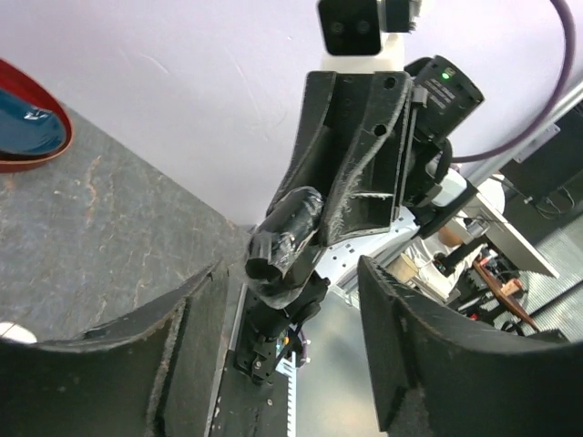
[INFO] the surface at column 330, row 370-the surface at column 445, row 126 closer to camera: The surface at column 445, row 126
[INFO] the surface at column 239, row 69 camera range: 69 centimeters
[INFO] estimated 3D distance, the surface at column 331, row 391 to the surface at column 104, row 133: 65 centimeters
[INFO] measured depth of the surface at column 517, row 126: 74 centimeters
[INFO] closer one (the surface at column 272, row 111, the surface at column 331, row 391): The surface at column 331, row 391
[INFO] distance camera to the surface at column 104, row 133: 70 centimeters
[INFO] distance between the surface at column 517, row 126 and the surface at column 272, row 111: 51 centimeters
